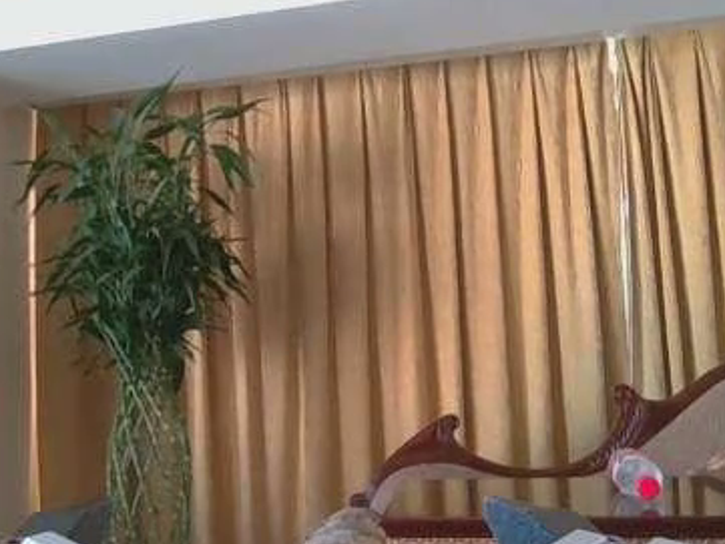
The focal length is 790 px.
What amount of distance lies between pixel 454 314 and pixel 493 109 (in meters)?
0.86

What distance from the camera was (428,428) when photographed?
8.828 ft

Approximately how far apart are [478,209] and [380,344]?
67.7 cm

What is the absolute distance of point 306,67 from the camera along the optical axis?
10.883ft

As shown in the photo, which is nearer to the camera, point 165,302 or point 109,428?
point 165,302

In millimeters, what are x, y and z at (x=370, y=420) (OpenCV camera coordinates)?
(30, 615, 3261)

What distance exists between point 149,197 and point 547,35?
1669 millimetres

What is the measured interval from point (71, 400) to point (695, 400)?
2.45 metres

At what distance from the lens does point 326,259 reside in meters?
3.37

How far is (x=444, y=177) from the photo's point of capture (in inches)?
132.48

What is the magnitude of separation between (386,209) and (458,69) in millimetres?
656

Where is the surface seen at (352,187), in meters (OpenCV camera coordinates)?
(-0.050, -0.353, 3.403)

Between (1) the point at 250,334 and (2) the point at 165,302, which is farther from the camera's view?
(1) the point at 250,334

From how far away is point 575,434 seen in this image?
316.4cm

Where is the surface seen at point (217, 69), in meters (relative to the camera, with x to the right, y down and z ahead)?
(-0.591, -0.822, 3.227)

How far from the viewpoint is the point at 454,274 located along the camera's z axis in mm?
3306

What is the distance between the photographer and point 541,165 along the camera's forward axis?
10.950ft

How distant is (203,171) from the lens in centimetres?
346.3

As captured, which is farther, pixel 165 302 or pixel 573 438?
pixel 573 438

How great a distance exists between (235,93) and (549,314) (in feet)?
5.34

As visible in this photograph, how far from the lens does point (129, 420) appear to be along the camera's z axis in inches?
101.14
